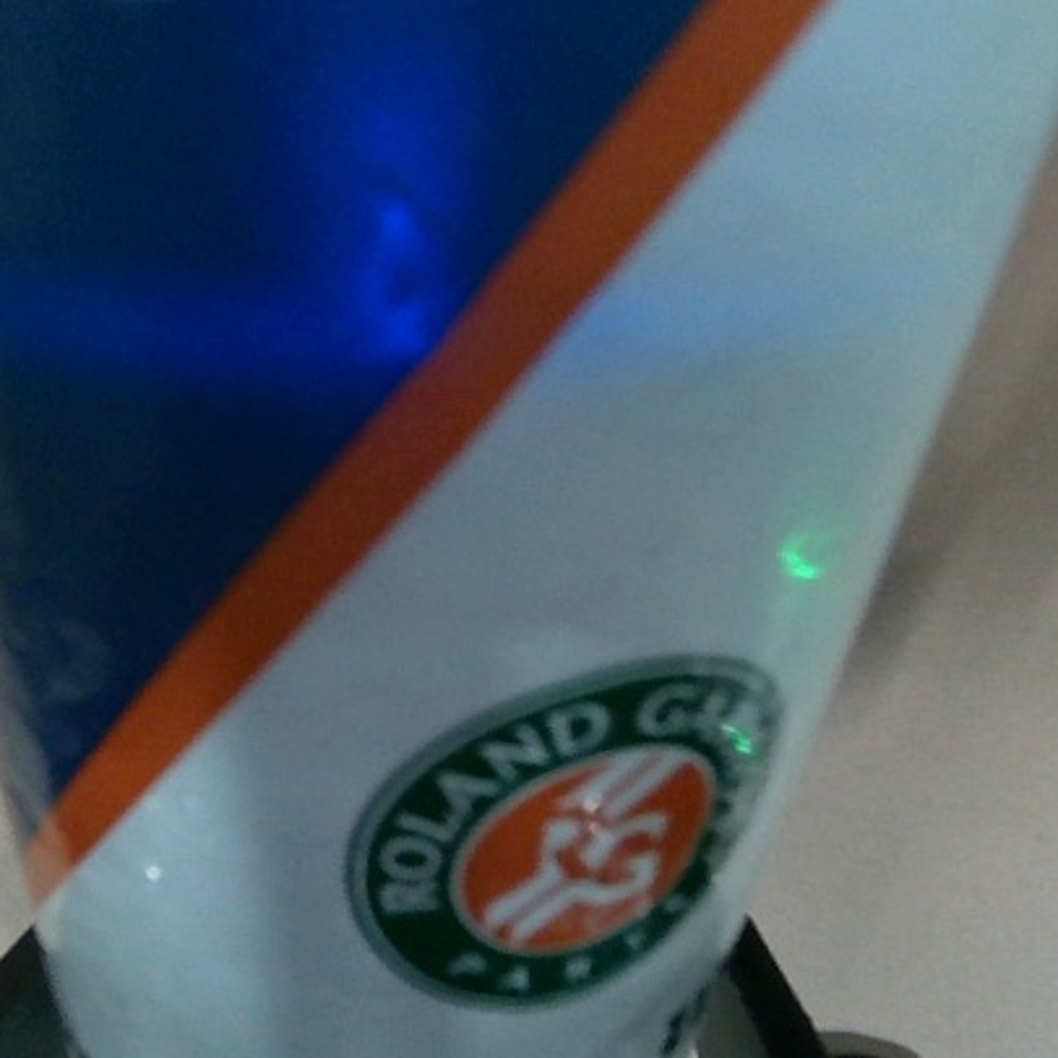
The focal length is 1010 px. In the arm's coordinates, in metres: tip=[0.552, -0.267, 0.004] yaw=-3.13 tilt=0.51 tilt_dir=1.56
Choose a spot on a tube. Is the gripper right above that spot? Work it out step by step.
Tube: at (483, 600)
Going straight down, the gripper lands at: (405, 902)
Gap right in the image ≈ 0.013 m
Gap up in the image ≈ 0.113 m
Image right, in the arm's axes = (cos(yaw), sin(yaw)) = (cos(-3.13), sin(-3.13)) = (-1.000, -0.012)
Image up, in the arm's axes = (-sin(yaw), cos(yaw)) = (0.012, -1.000)
Move = gap right · image right + gap up · image up = 0.013 · (-1.000, -0.012) + 0.113 · (0.012, -1.000) = (-0.012, -0.113) m
New position = tip + move = (0.552, -0.267) + (-0.012, -0.113) = (0.540, -0.380) m
Distance to move = √((-0.012)² + (-0.113)²) = 0.114 m
Lined up (within 0.02 m)? 0.114 ≥ 0.02, so no
